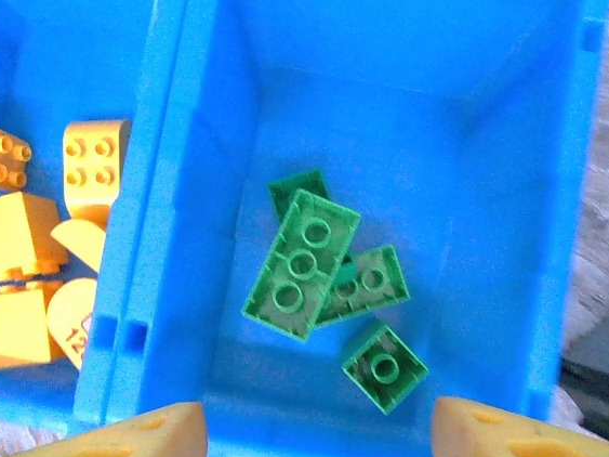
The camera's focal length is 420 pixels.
[request] In camera terms, the target is the green lego @ (x=376, y=360): what left/right, up/down and forward/back move should the green brick @ (x=286, y=300) make to get there? (in cm)
[reply] 4.4 to the right, 3.2 down and 2.0 forward
[request] To reach the green brick @ (x=286, y=300), which way would the bright blue three-part plastic bin @ (x=439, y=114) need to slide across the image, right or left?
[reply] left
[request] In this photo, which way must the green brick @ (x=286, y=300) travel vertically to reach the bright blue three-part plastic bin @ (x=439, y=114): up or down?
[reply] up
[request] Is the green brick @ (x=286, y=300) narrow enough for the jaws at an opening of 7 centimeters? Answer yes or no.
[reply] yes
